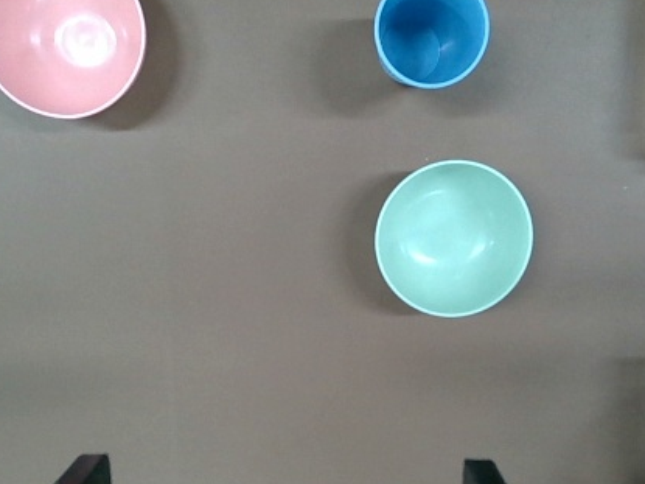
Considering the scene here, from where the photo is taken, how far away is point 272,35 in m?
0.536

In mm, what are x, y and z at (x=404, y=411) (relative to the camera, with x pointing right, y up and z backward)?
(82, -168, -591)

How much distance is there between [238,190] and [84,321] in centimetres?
19.4

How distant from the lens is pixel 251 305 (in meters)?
0.573

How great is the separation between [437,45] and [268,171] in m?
0.187

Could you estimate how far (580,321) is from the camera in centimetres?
57.8

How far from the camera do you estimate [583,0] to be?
1.748 feet

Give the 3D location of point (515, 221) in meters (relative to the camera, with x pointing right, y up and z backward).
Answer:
(0.168, 0.018, -0.522)

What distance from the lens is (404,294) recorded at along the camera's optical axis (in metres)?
0.527

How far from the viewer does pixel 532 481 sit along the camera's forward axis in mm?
603

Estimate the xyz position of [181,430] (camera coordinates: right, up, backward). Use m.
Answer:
(-0.140, -0.186, -0.592)

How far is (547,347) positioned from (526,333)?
0.027 metres

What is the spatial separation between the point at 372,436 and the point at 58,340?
0.319m

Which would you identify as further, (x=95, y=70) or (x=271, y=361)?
(x=271, y=361)

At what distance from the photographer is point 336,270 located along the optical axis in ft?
1.869

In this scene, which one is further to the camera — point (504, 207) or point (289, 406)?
point (289, 406)

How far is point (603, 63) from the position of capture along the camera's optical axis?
0.541m

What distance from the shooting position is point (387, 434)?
594 millimetres

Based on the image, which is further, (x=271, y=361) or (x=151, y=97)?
(x=271, y=361)

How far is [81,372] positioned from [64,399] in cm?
3.3

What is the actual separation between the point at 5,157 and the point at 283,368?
32.2 centimetres
